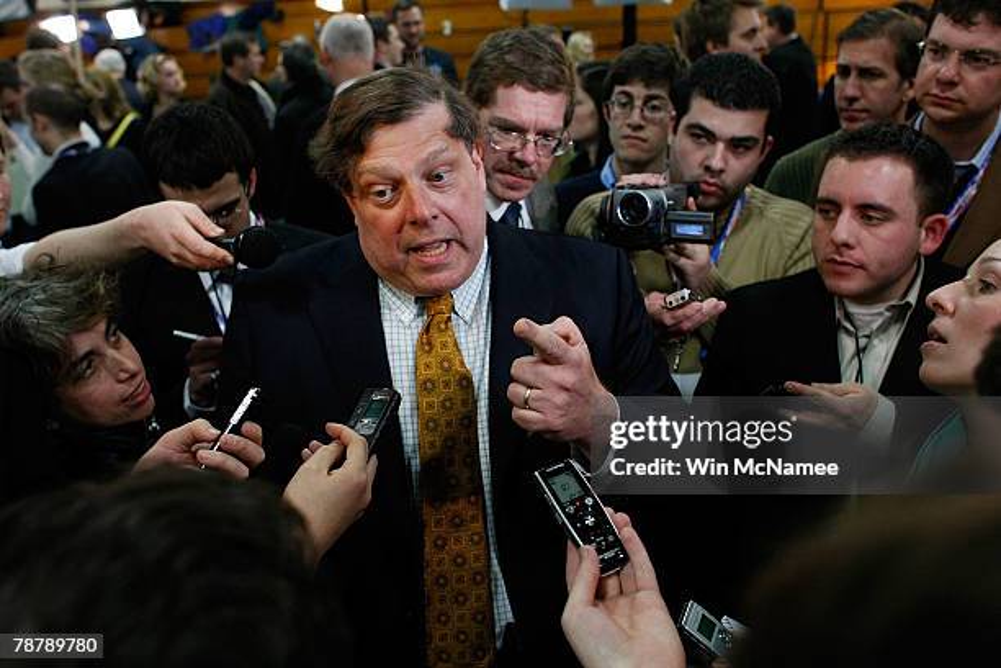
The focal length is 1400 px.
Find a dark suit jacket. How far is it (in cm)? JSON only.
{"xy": [347, 356], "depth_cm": 173.2}
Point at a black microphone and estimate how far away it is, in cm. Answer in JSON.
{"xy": [252, 248], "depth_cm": 177.8}
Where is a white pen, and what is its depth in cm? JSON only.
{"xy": [236, 418], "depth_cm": 159.2}
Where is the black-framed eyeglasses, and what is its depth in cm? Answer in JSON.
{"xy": [525, 139], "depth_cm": 223.5}
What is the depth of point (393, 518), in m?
1.70
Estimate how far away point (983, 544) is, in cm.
96.3
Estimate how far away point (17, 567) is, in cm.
106.9
